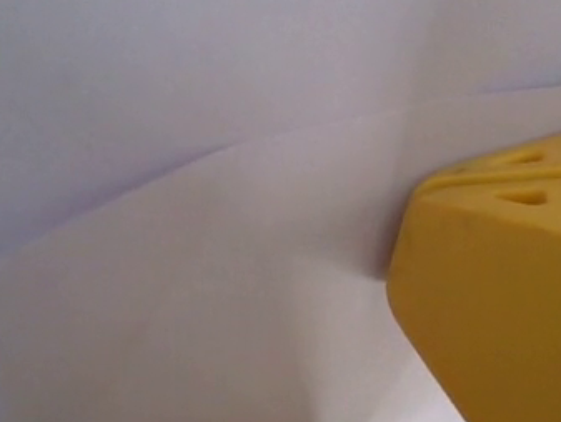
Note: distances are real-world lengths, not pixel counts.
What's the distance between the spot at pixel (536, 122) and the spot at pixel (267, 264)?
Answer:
Approximately 4 centimeters.
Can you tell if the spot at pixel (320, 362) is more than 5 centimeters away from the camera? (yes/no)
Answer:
yes
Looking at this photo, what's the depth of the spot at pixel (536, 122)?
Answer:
Depth: 9 centimeters.
